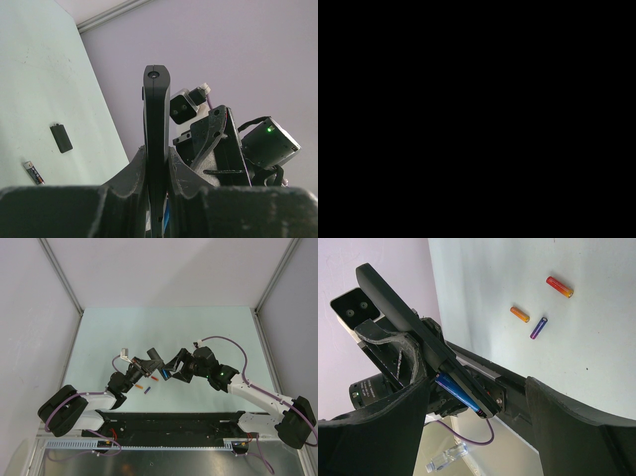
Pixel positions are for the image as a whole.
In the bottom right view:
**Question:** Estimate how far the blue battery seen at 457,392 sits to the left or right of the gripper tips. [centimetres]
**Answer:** Left 1.6 centimetres

